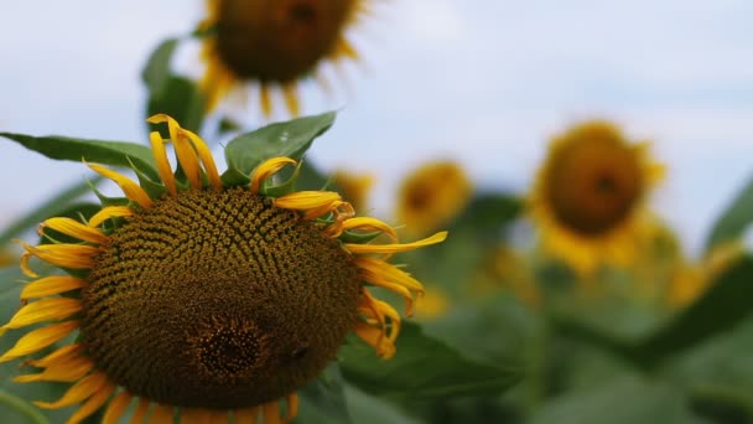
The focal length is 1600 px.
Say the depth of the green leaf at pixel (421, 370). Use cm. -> From where the picture was taken, the green leaf at pixel (421, 370) is about 103.5 cm away.
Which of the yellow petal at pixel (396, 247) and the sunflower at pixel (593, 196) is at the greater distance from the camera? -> Out of the yellow petal at pixel (396, 247) and the sunflower at pixel (593, 196), the one further from the camera is the sunflower.
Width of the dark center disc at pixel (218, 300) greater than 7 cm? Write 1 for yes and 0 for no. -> 1
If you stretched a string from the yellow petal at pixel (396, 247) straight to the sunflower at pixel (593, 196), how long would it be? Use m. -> A string stretched from the yellow petal at pixel (396, 247) to the sunflower at pixel (593, 196) would measure 1.356 m.
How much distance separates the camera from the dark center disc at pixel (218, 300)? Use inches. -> The distance between the lens and the dark center disc at pixel (218, 300) is 34.8 in.
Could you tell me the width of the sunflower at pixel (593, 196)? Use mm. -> The sunflower at pixel (593, 196) is roughly 221 mm across.
